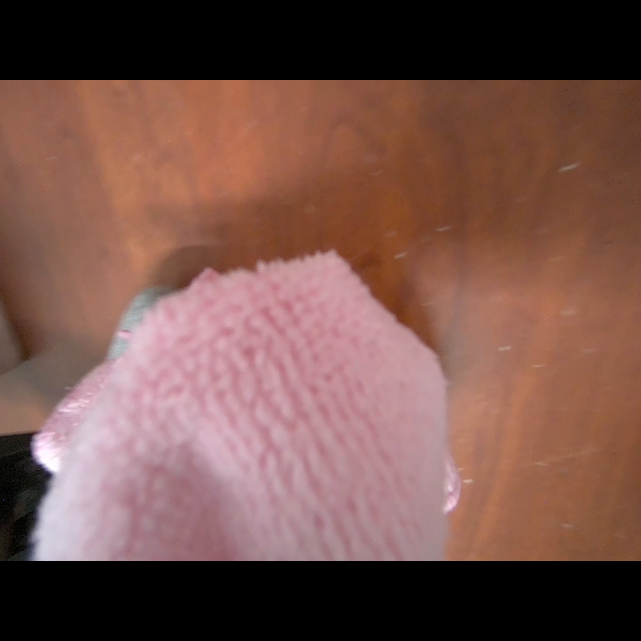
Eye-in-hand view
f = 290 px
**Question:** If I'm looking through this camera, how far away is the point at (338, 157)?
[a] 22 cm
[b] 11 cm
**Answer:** [b] 11 cm

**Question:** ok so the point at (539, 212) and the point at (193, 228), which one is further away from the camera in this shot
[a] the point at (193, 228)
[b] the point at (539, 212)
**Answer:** [a] the point at (193, 228)

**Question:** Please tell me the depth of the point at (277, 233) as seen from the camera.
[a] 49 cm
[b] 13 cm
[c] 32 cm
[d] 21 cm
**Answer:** [b] 13 cm

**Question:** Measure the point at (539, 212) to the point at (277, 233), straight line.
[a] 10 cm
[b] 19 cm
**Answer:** [a] 10 cm

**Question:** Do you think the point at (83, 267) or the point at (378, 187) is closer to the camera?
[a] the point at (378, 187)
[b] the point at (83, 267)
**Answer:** [a] the point at (378, 187)

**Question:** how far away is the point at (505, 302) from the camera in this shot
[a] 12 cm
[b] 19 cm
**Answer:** [a] 12 cm

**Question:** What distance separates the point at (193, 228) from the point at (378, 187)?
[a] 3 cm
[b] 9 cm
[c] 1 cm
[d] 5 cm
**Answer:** [b] 9 cm

